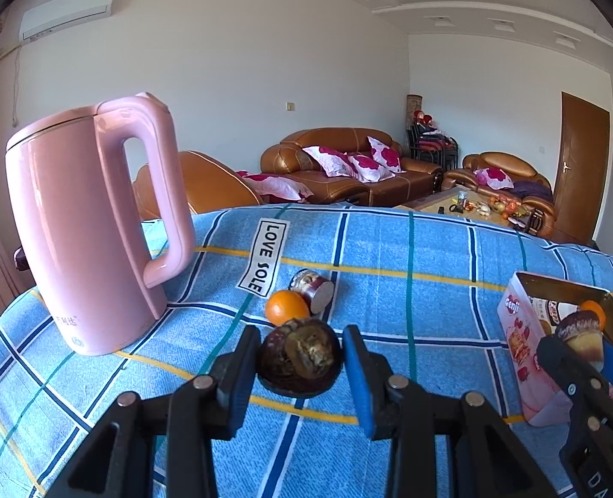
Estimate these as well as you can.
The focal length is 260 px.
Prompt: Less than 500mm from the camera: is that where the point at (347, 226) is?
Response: yes

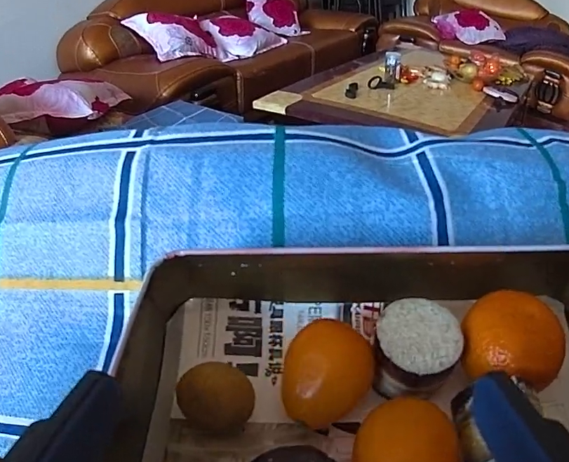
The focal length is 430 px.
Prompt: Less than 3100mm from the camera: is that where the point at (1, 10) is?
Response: yes

